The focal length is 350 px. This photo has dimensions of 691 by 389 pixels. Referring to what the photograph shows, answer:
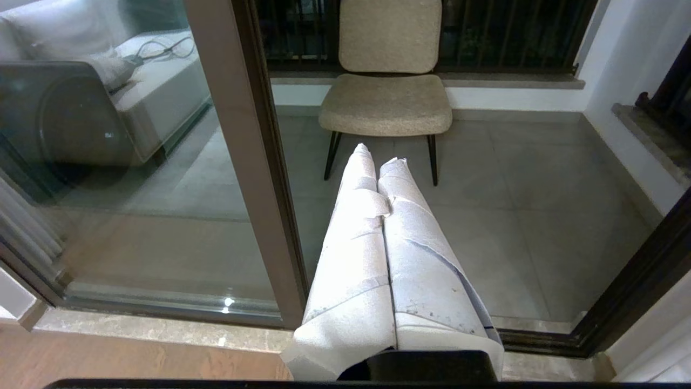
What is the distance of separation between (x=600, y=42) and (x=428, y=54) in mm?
984

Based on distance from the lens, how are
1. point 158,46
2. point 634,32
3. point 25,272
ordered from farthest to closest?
point 634,32, point 25,272, point 158,46

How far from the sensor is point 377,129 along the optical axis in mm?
1668

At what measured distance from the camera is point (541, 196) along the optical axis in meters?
1.767

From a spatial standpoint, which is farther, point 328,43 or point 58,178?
point 328,43

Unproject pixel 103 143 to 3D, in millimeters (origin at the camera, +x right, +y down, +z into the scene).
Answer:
(-540, -132, 761)

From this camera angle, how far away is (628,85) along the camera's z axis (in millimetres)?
1785

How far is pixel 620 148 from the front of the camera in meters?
1.800

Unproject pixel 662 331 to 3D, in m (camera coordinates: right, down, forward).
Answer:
(0.766, 0.309, 0.835)

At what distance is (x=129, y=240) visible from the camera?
1.011m

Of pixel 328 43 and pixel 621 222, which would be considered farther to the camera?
pixel 328 43

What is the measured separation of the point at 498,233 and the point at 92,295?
1712mm

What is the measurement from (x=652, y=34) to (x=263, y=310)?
2.173 metres

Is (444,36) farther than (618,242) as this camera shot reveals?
Yes

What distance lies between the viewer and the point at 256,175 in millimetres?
772

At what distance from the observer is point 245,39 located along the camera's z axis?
58.8cm

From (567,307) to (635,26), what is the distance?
1527 mm

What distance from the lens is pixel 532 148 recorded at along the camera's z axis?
6.698ft

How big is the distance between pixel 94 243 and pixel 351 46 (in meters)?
1.595

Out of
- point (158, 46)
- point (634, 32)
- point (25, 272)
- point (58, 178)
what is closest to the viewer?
point (158, 46)

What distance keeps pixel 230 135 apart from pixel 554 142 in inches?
79.25

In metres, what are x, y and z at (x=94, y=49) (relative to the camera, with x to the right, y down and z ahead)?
(-0.452, -0.276, 0.610)

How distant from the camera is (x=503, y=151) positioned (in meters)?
2.045
